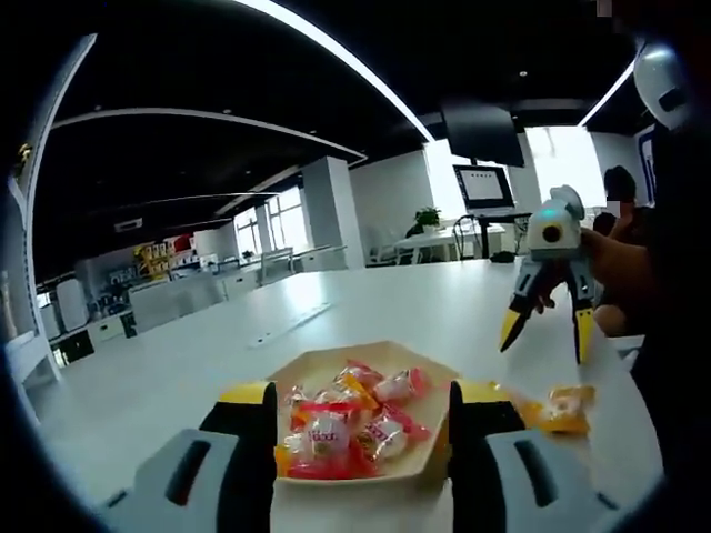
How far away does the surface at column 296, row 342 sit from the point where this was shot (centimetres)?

Looks like 40.1 centimetres.

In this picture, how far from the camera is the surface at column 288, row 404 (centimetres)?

The surface at column 288, row 404 sits about 18.9 centimetres away.

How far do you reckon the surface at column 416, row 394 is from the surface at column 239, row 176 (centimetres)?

Estimated: 496.9 centimetres.

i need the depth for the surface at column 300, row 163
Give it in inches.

It's 166.6 inches away.

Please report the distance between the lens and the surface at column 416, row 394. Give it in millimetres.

178 millimetres.

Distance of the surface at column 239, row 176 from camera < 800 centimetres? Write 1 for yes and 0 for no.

1

